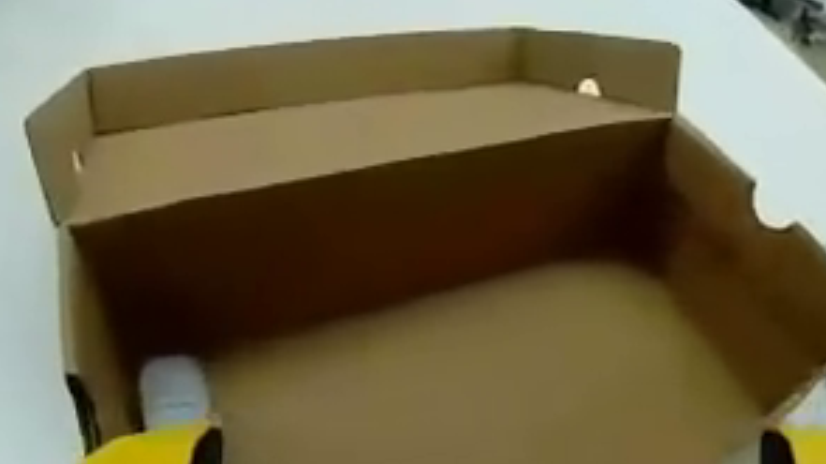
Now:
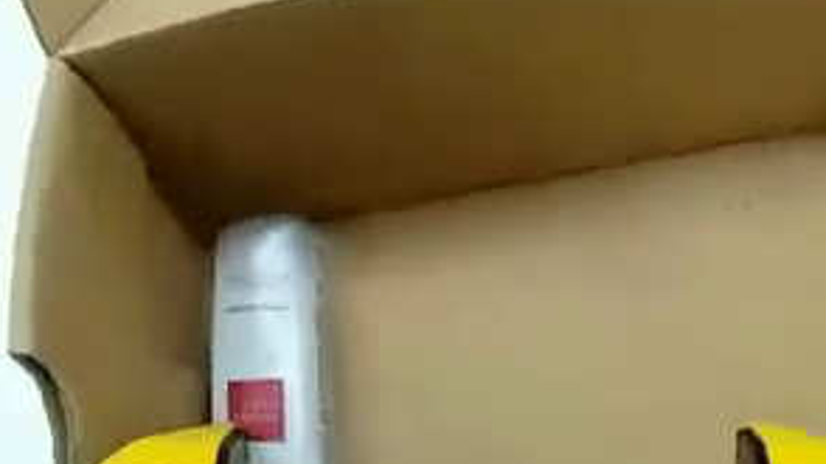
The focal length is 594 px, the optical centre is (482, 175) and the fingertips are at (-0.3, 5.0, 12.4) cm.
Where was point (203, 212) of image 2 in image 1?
[133, 350]
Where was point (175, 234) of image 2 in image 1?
[120, 363]
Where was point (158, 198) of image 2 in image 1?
[111, 333]
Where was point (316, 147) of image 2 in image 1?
[206, 300]
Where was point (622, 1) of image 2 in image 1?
[399, 190]
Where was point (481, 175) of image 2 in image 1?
[312, 318]
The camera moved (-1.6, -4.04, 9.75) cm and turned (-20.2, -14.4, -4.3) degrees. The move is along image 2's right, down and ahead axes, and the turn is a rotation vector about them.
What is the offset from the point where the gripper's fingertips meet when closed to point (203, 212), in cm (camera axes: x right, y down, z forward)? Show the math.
Match in image 1: (133, 350)
Lens distortion: too large to triangulate
Depth ≈ 15.5 cm
Right of the camera ≈ -7.9 cm
Down from the camera ≈ 1.0 cm
Offset = (right, down, depth) − fingertips = (-7.9, 1.0, 15.5) − (-0.3, 5.0, 12.4) = (-7.6, -4.0, 3.1) cm
If I closed now, would that point be between the fingertips? no
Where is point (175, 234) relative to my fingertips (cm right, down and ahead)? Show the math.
Match in image 1: (120, 363)
Lens distortion: too large to triangulate
Depth ≈ 14.7 cm
Right of the camera ≈ -8.4 cm
Down from the camera ≈ 1.6 cm
Offset = (right, down, depth) − fingertips = (-8.4, 1.6, 14.7) − (-0.3, 5.0, 12.4) = (-8.1, -3.4, 2.3) cm
If I closed now, would that point be between the fingertips? no
